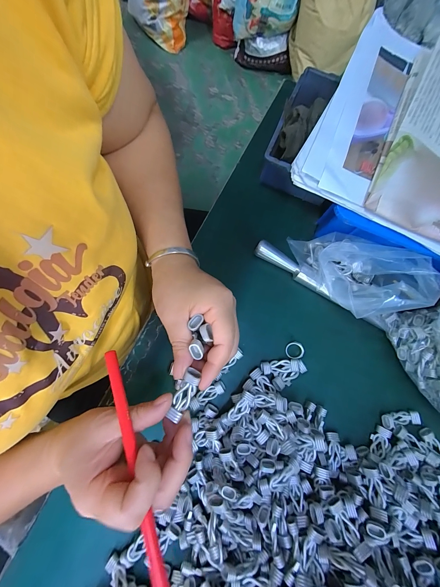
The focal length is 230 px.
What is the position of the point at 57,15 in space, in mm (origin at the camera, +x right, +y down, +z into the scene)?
(-77, -131, 111)

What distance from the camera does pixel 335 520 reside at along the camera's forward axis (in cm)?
22.3

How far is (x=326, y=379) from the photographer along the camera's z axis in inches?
11.50

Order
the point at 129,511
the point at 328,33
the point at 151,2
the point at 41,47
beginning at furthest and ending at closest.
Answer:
the point at 151,2
the point at 328,33
the point at 129,511
the point at 41,47

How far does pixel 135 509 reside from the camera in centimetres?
14.5

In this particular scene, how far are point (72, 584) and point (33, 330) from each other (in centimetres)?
28.7

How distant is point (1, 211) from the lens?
0.395ft

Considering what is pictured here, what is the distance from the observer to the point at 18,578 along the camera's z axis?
0.244 metres

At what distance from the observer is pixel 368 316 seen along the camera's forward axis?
29.4 centimetres

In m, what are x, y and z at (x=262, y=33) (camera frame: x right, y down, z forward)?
(0.202, -1.237, 1.116)

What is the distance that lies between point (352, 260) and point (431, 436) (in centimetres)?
22.5

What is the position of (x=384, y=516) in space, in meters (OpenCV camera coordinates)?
(0.159, 0.215, 0.226)

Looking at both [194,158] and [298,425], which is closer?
[298,425]

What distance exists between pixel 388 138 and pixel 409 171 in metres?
0.043

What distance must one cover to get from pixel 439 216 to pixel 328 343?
17.1 centimetres

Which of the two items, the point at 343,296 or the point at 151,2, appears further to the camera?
the point at 151,2

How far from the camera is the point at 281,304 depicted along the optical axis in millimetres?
305

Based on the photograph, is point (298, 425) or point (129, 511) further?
point (298, 425)

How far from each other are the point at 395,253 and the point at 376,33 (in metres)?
0.234

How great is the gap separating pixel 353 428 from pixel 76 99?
1.291 feet

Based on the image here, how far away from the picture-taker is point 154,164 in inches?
9.59

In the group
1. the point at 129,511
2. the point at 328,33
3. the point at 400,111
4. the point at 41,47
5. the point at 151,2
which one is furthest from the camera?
the point at 151,2

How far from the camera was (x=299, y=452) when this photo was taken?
24.9 cm
